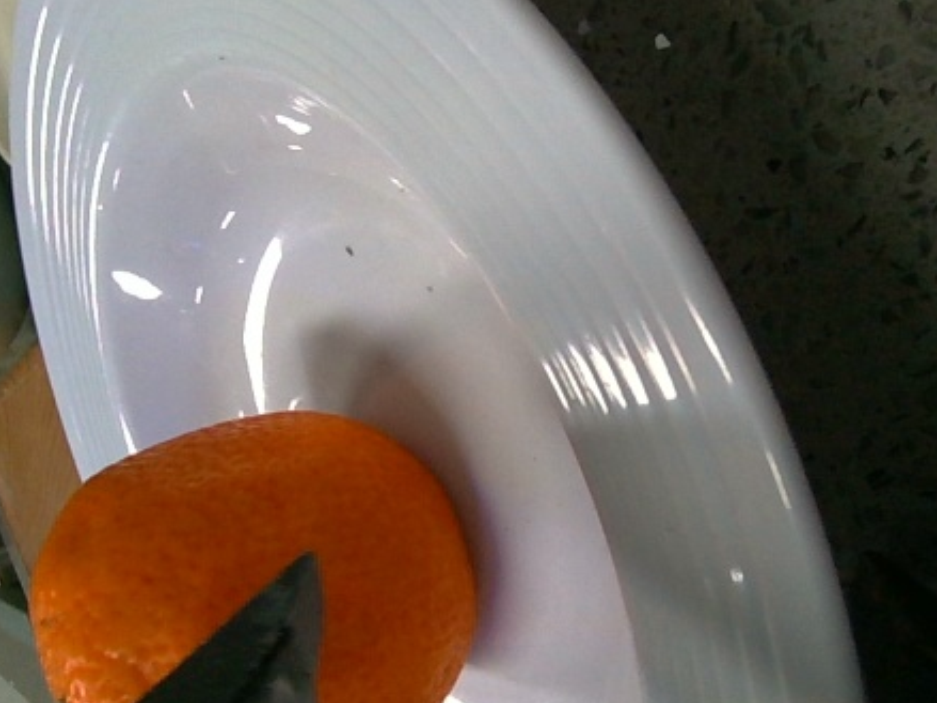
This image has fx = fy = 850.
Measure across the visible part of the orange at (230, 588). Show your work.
Real span ≈ 7.1 cm
Endpoints: (58, 517), (455, 681)
Span in pixels = √((455 − 58)² + (681 − 517)²) = 430 px
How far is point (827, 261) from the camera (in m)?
0.094
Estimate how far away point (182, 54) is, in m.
0.124
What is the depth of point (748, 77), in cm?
9.3
